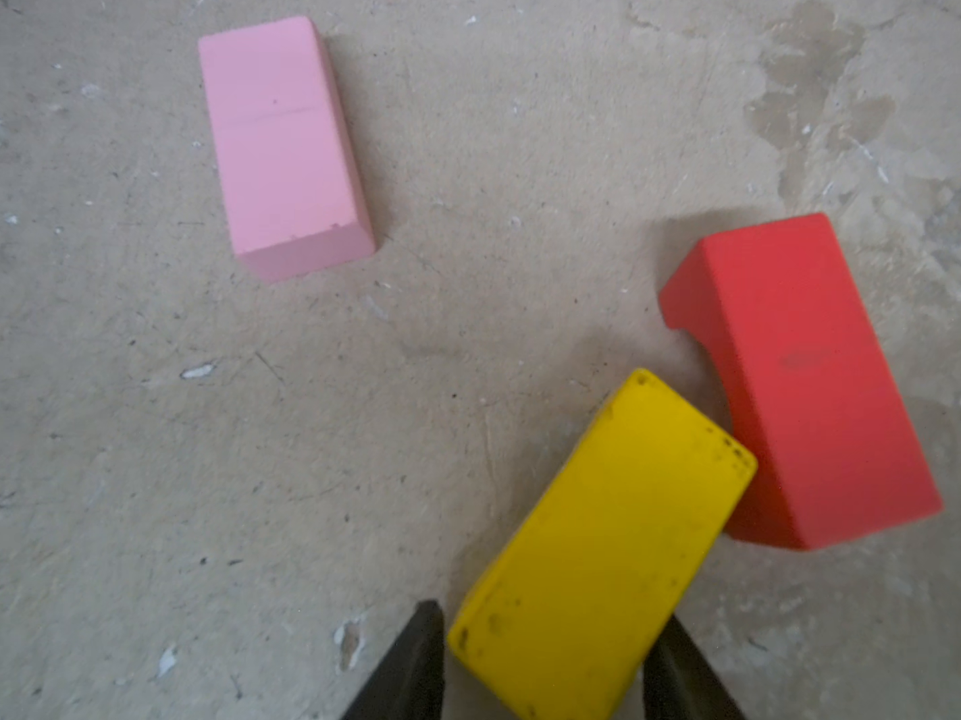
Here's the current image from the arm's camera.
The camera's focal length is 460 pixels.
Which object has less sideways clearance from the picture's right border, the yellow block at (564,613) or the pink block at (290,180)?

the yellow block

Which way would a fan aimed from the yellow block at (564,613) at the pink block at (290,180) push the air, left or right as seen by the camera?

left

